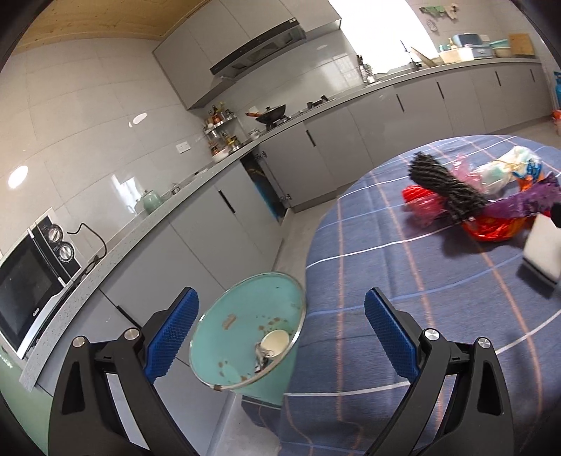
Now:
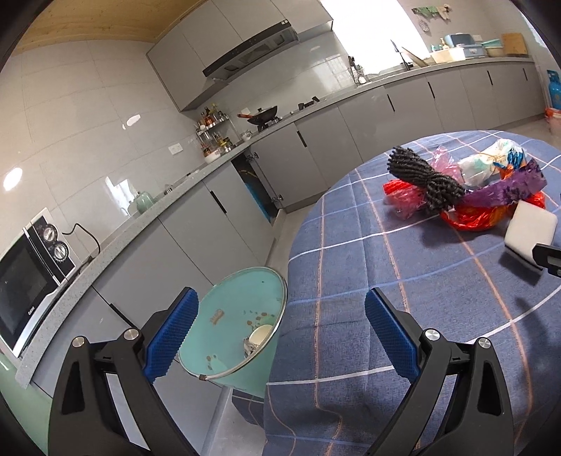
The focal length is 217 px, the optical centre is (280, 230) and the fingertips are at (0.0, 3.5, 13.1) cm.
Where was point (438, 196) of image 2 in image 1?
[461, 206]
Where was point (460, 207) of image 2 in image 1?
[481, 218]
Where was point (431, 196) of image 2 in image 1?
[454, 206]
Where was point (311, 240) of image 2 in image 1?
[329, 246]
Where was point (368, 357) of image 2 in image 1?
[392, 371]
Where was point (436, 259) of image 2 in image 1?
[457, 270]
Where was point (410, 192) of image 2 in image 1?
[430, 199]
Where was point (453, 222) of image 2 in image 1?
[474, 233]
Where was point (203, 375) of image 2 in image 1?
[218, 386]
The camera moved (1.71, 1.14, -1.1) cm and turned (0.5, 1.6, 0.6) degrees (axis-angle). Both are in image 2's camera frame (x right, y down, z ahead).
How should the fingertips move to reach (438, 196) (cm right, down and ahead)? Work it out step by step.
Match in image 1: (461, 206)
Lens distortion: too large to triangulate
Estimated depth ≈ 18.7 cm
Right of the camera ≈ 17.1 cm
Down from the camera ≈ -3.7 cm
From the fingertips = (right, down, depth) - fingertips = (17.1, -3.7, 18.7) - (0.0, 3.5, 13.1) = (17.1, -7.2, 5.6) cm
Between the fingers? no
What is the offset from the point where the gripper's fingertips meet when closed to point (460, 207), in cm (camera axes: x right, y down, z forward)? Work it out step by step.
Match in image 1: (481, 218)
Lens distortion: too large to triangulate
Estimated depth ≈ 19.2 cm
Right of the camera ≈ 21.5 cm
Down from the camera ≈ -2.7 cm
From the fingertips = (right, down, depth) - fingertips = (21.5, -2.7, 19.2) - (0.0, 3.5, 13.1) = (21.5, -6.2, 6.1) cm
Between the fingers? no
